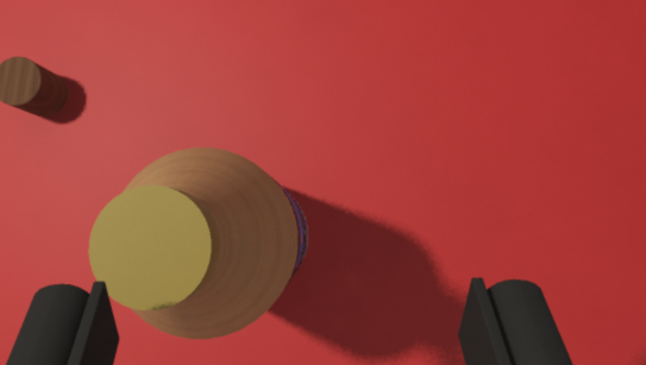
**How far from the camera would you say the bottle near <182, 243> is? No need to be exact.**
Roughly 15 centimetres.

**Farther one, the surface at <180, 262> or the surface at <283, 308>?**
The surface at <283, 308>.

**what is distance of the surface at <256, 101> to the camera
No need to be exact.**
Roughly 36 centimetres.

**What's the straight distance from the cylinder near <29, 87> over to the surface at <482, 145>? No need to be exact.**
Roughly 25 centimetres.

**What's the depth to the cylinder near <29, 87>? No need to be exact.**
Roughly 33 centimetres.

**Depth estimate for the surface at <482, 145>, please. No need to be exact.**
Roughly 36 centimetres.

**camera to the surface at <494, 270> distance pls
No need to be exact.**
Roughly 35 centimetres.

